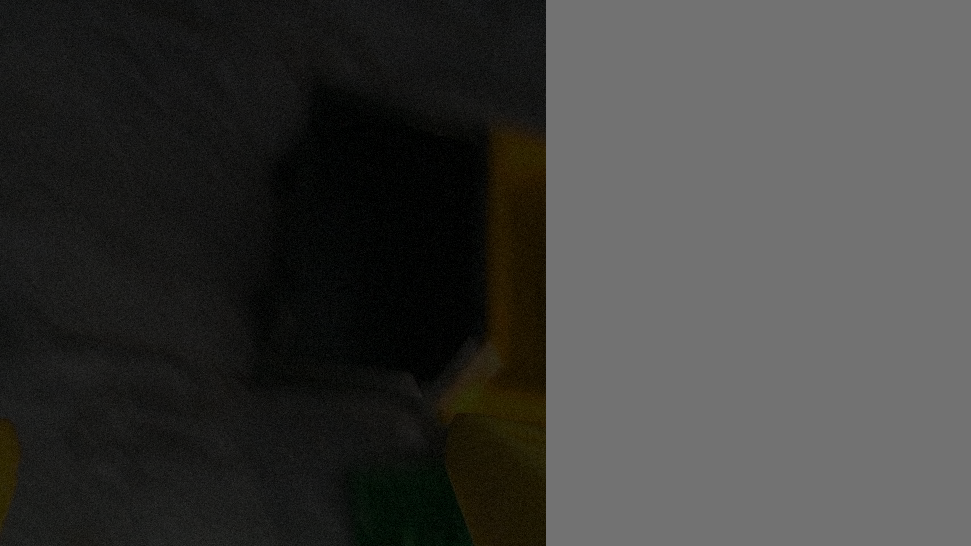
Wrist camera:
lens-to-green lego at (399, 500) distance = 0.274 m
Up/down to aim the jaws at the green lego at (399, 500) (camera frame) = down
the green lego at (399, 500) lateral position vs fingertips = right 0.106 m
